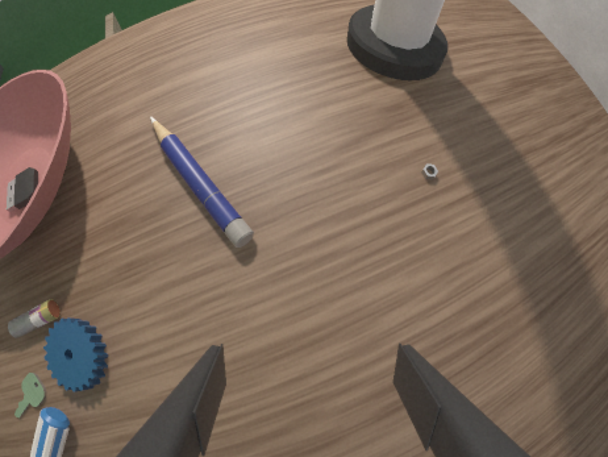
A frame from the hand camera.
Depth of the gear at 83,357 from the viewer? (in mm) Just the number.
163
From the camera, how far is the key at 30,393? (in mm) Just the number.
160
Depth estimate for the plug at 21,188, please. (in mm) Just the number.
200
